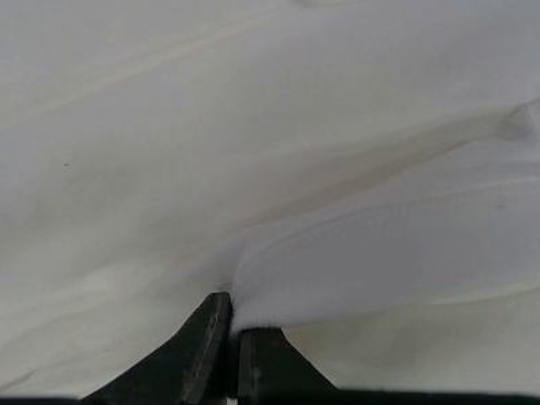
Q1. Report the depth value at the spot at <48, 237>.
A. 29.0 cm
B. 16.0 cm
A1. B. 16.0 cm

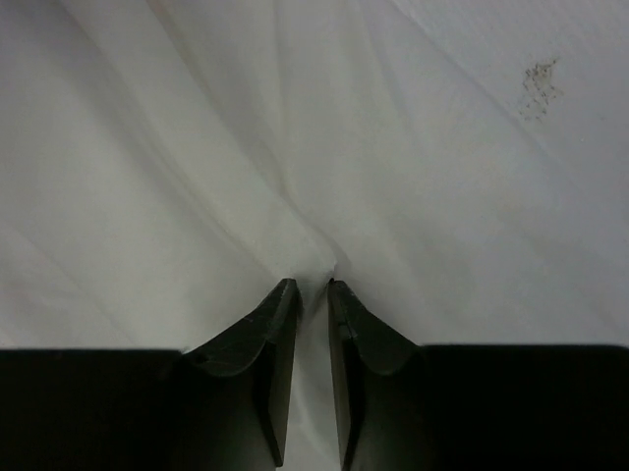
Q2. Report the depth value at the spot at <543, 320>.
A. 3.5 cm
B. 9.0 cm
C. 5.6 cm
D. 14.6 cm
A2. D. 14.6 cm

